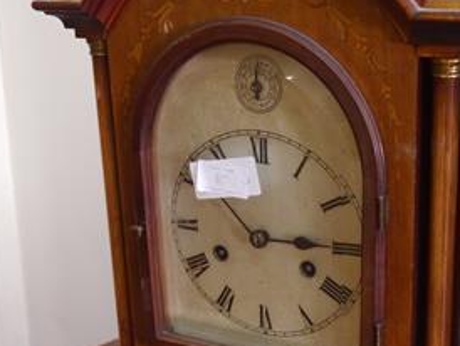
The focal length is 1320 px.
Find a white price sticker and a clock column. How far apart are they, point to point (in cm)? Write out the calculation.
White price sticker: pixel (225, 178), depth ≈ 84.2 cm
Clock column: pixel (442, 251), depth ≈ 79.7 cm
Difference in the image plane ≈ 14.1 cm
Depth difference = 84.2 - 79.7 = 4.5 cm
Distance = sqrt(difference in the image plane^2 + depth difference^2) = sqrt(14.1^2 + 4.5^2) = 14.8 cm
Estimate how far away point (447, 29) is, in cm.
74.3
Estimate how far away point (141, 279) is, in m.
0.90
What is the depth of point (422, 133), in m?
0.78
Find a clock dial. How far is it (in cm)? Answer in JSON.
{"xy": [271, 232], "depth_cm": 84.8}
